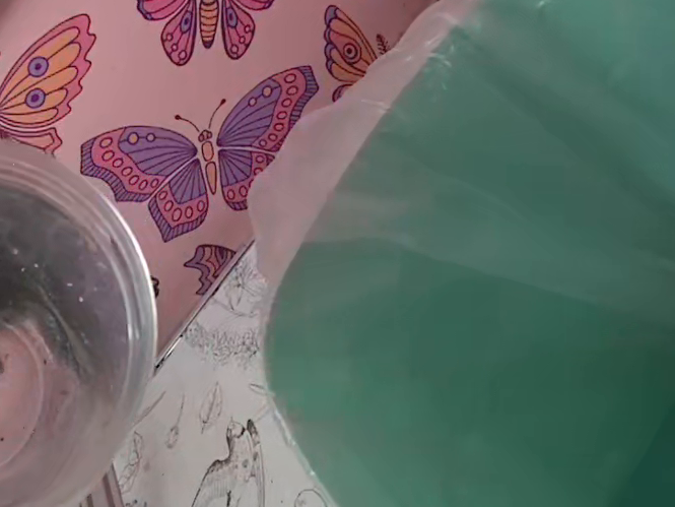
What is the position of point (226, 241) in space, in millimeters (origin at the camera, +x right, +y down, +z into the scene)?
(-148, -16, 874)

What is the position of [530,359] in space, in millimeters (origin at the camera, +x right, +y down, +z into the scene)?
(87, 46, 363)

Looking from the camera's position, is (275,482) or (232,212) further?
(232,212)

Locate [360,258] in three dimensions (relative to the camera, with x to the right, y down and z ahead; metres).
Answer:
(0.007, 0.001, 0.295)

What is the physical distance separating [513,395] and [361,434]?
0.400 ft

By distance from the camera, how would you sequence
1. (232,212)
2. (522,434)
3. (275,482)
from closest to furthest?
(522,434) → (275,482) → (232,212)

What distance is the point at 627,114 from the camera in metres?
0.324

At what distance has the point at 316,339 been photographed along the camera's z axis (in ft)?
0.947

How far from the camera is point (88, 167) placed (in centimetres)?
74.8

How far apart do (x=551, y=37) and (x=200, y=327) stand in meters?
0.570

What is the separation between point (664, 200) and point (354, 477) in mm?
208

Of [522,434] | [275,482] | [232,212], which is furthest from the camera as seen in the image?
[232,212]

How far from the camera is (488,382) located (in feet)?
1.165

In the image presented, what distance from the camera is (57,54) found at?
681 mm

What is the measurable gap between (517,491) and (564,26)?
8.35 inches

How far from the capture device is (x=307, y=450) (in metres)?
0.242

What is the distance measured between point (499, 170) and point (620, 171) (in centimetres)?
6.4

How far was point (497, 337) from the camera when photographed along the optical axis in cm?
34.2

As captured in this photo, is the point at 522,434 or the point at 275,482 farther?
the point at 275,482

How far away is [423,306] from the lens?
0.312m

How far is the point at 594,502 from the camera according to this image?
428 millimetres

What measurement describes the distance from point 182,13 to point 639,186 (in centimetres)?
53.7
